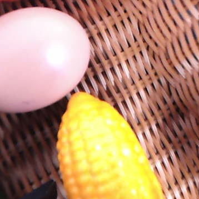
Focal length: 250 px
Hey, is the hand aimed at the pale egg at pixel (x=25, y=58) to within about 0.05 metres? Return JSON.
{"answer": false}
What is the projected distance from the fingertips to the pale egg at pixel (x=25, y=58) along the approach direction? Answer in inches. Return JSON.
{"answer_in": 0.3}
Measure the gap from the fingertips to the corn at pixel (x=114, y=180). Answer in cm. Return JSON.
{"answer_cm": 1.9}
